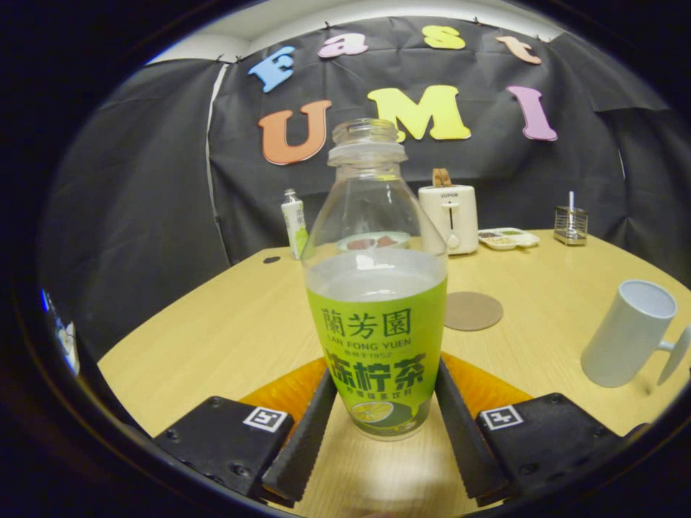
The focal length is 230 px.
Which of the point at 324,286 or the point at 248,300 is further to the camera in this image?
the point at 248,300

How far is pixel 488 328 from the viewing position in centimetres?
20.5

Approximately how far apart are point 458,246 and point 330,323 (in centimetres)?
43.3

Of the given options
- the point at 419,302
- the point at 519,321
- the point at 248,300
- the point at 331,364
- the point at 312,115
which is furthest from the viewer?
the point at 312,115

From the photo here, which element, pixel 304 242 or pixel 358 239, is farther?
pixel 304 242

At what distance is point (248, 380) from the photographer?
19.1 cm

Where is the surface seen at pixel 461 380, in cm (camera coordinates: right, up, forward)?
(5.6, -7.3, 9.2)

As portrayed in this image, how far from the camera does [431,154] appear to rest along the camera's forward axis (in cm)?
65.0

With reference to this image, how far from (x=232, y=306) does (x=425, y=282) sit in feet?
1.31

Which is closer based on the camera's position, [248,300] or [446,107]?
[248,300]

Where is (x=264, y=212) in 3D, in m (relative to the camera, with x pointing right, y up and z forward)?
(-0.325, 0.207, 0.860)

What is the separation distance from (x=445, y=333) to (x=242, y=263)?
69.4cm

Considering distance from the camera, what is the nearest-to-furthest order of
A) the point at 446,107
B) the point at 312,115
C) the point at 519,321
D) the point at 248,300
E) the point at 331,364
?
1. the point at 331,364
2. the point at 519,321
3. the point at 248,300
4. the point at 446,107
5. the point at 312,115

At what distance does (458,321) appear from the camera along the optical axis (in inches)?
9.17

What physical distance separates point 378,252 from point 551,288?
0.33 meters

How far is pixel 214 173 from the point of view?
2.739 feet

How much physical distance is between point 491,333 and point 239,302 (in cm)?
41.0

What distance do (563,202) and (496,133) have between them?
1.281 ft

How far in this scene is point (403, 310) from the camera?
81 mm

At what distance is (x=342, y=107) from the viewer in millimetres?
680

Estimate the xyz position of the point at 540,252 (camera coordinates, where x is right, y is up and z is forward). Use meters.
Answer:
(0.440, 0.022, 0.392)

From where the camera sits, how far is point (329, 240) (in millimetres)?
91

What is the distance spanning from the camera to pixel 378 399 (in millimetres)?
94
